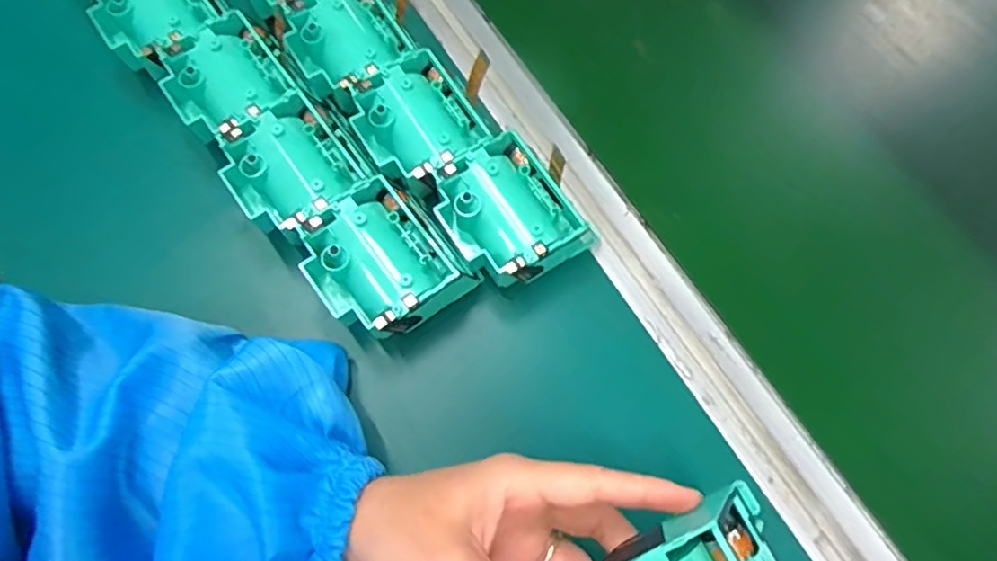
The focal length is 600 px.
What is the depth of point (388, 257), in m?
0.314
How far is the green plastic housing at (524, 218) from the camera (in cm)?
34.6
